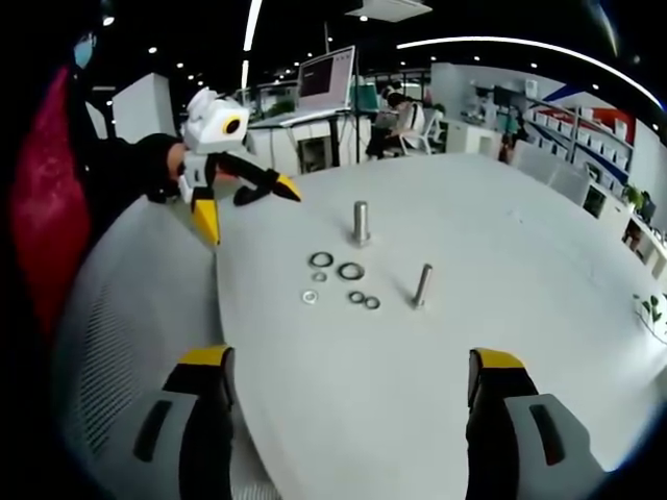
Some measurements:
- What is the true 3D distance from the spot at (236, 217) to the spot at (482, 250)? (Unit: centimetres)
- 48.2 cm.
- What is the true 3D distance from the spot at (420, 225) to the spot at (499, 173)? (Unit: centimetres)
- 61.6 cm.
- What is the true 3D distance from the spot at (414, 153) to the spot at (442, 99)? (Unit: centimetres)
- 219.0 cm.
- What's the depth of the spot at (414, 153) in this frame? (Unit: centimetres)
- 202.1 cm.
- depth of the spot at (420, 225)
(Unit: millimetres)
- 374 mm.
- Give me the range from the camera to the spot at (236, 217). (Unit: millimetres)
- 434 mm.
